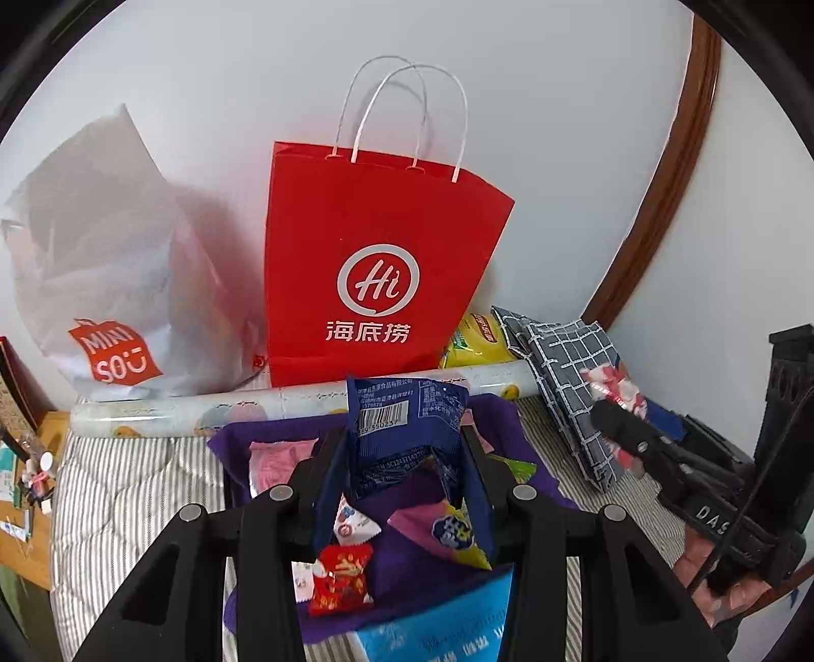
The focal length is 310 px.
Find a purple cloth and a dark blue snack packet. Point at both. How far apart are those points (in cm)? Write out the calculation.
Purple cloth: at (408, 580), depth ≈ 22.8 cm
Dark blue snack packet: at (402, 421), depth ≈ 11.3 cm
Difference across the image ≈ 17.8 cm
Depth difference = 22.8 - 11.3 = 11.5 cm
Total distance = √(difference across the image² + depth difference²) = √(17.8² + 11.5²) = 21.2 cm
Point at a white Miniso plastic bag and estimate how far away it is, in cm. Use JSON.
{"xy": [137, 315], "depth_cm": 19.3}
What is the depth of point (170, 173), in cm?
22.8
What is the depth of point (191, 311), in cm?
24.0
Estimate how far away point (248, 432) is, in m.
0.278
